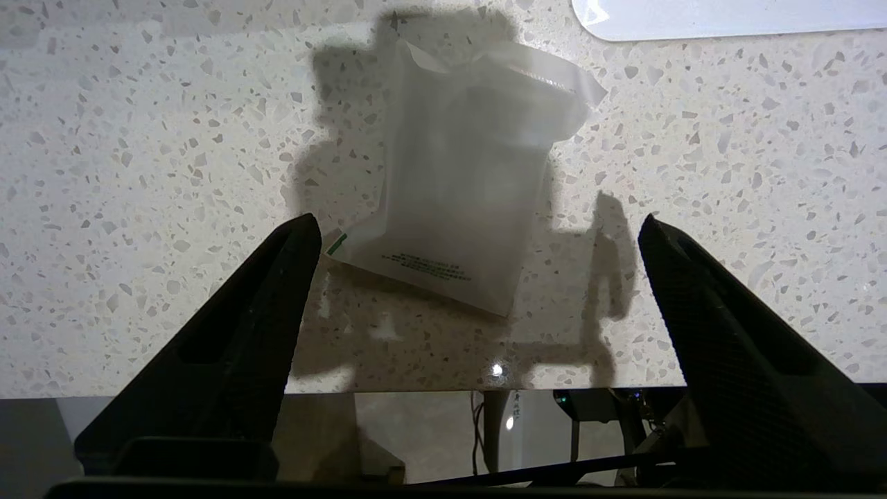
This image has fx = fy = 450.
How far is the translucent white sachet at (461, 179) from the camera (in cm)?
14.0
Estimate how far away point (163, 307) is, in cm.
17.9
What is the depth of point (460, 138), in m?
0.134
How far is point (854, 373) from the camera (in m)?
0.176
